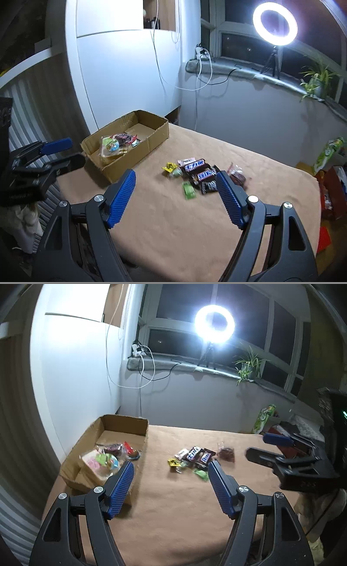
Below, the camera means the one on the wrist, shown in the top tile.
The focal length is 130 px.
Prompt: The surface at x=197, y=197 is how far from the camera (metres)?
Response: 0.277 m

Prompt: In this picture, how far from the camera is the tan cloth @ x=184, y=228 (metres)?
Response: 0.220 m

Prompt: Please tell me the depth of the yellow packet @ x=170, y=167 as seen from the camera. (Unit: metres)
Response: 0.337 m

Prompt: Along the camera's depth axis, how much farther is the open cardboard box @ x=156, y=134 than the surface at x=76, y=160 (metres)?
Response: 0.265 m

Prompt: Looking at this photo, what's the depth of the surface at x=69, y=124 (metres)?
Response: 0.430 m

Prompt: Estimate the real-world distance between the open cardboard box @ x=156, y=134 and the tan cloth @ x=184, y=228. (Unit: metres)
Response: 0.257 m

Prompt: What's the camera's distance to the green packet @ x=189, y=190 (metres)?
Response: 0.289 m

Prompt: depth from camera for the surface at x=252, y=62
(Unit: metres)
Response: 1.060 m

